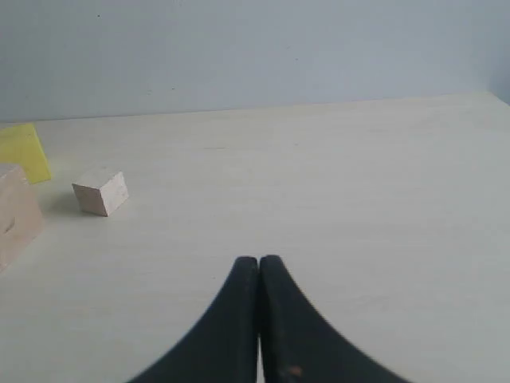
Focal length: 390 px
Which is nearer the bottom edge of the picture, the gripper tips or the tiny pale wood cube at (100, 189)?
the gripper tips
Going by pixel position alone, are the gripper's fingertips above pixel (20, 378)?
yes
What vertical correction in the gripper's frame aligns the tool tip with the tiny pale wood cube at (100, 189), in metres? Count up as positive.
-0.088
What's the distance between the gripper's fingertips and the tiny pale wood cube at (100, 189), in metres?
0.347
